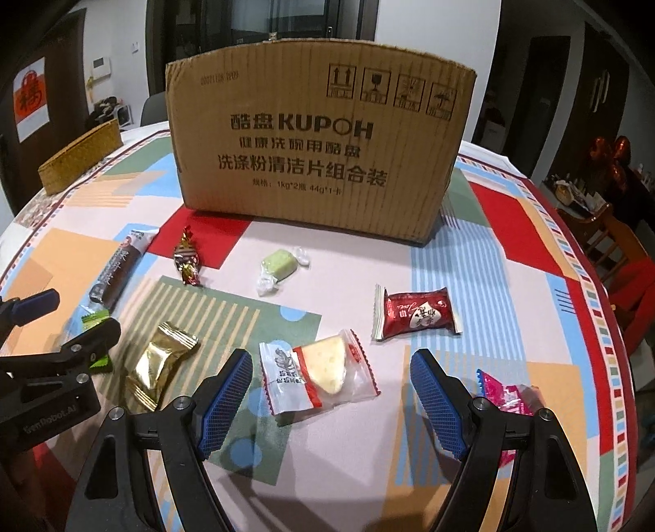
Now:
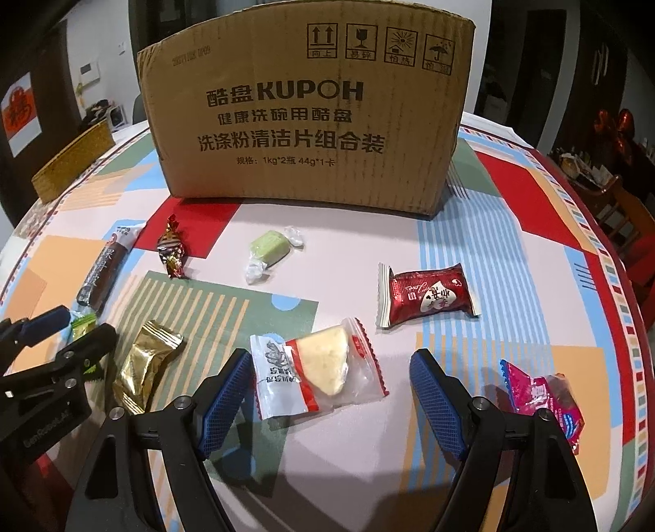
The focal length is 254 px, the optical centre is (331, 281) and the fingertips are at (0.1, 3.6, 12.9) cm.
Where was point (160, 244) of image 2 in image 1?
[177, 252]
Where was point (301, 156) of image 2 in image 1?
[312, 183]
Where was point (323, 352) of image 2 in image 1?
[324, 358]
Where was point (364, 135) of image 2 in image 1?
[370, 170]
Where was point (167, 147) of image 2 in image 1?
[186, 161]
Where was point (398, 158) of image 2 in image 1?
[397, 191]
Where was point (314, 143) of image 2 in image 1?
[324, 173]
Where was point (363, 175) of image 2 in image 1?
[366, 205]
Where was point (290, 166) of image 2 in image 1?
[301, 192]
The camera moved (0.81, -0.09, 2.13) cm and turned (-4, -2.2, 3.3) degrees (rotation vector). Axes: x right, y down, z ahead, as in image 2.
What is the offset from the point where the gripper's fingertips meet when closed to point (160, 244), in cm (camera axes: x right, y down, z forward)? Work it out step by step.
Match in image 1: (177, 252)
Lens distortion: too large to triangulate
Depth by eye ~ 14.9 cm
Right of the camera ~ -12.2 cm
Down from the camera ~ -2.7 cm
Offset = (right, down, depth) - fingertips = (-12.2, -2.7, 14.9) - (0.1, 3.6, 12.9) = (-12.3, -6.3, 2.0) cm
Between the fingers? no
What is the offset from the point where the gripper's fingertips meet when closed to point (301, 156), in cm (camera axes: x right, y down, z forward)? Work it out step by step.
Match in image 1: (312, 183)
Lens distortion: too large to triangulate
Depth by eye ~ 15.6 cm
Right of the camera ~ -2.0 cm
Down from the camera ~ -8.5 cm
Offset = (right, down, depth) - fingertips = (-2.0, -8.5, 15.6) - (0.1, 3.6, 12.9) = (-2.1, -12.1, 2.7) cm
Between the fingers? no
